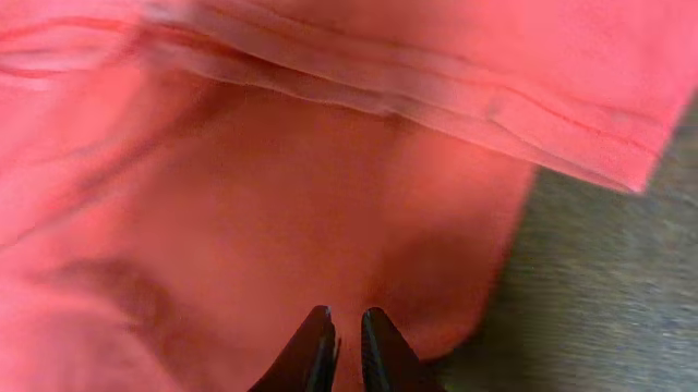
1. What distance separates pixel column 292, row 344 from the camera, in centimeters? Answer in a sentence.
The distance from the camera to pixel column 292, row 344 comes out to 7.0 centimeters.
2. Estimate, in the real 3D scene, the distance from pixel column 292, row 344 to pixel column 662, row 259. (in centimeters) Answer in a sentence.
distance from pixel column 292, row 344 to pixel column 662, row 259 is roughly 8.2 centimeters
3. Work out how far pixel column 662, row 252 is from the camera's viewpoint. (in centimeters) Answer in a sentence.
Measured from the camera, pixel column 662, row 252 is 7.7 centimeters away.
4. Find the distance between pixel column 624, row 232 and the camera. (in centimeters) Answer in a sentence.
The distance from the camera to pixel column 624, row 232 is 8.1 centimeters.
